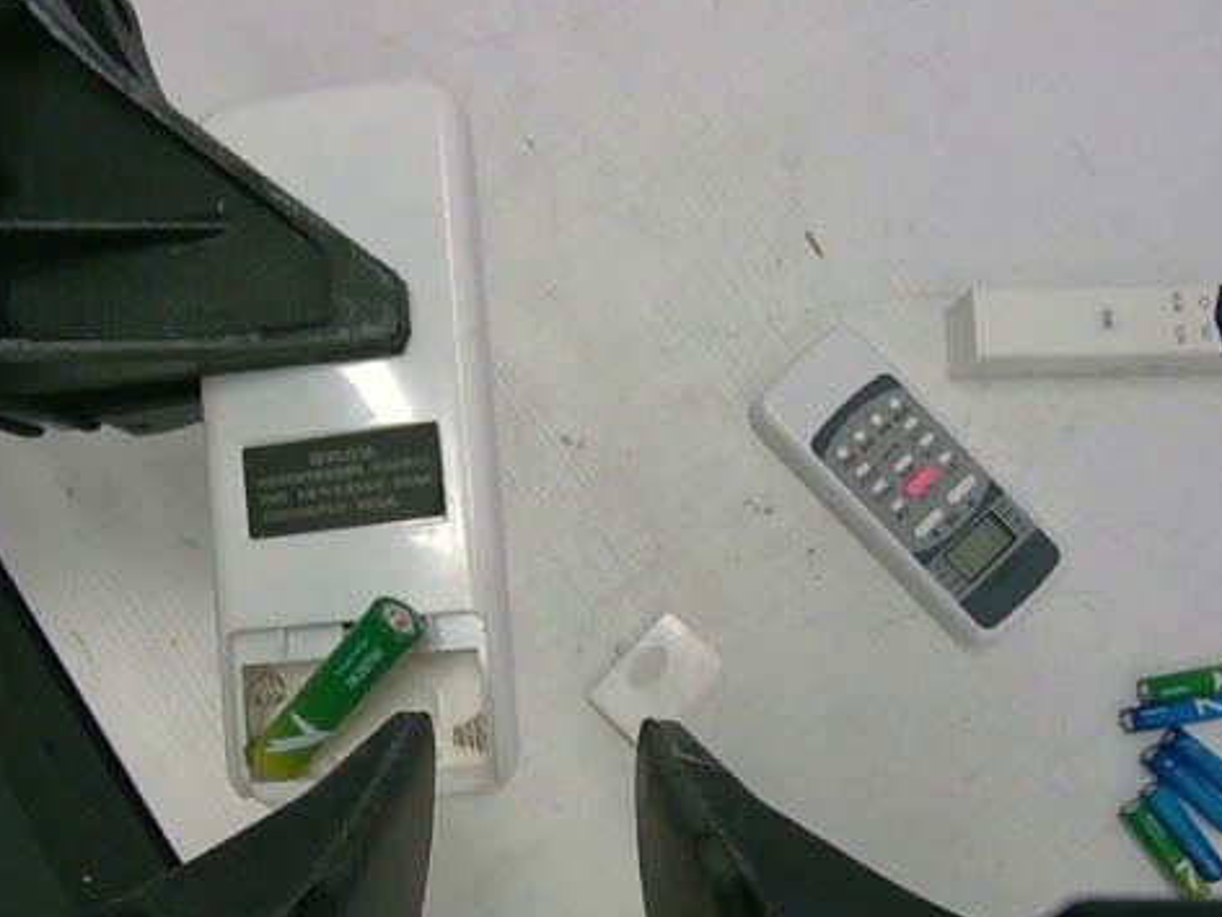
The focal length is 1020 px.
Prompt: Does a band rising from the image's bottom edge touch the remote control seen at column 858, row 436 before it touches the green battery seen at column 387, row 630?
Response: no

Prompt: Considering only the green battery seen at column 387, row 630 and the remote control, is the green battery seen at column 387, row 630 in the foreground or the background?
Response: the foreground

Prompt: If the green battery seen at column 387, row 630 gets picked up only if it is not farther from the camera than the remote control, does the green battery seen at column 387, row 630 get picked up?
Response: yes

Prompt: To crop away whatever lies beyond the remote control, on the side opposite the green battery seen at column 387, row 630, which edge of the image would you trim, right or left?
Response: right

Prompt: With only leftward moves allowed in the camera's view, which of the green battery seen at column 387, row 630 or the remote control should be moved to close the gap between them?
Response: the remote control

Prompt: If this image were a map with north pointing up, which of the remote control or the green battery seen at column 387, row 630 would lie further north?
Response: the remote control

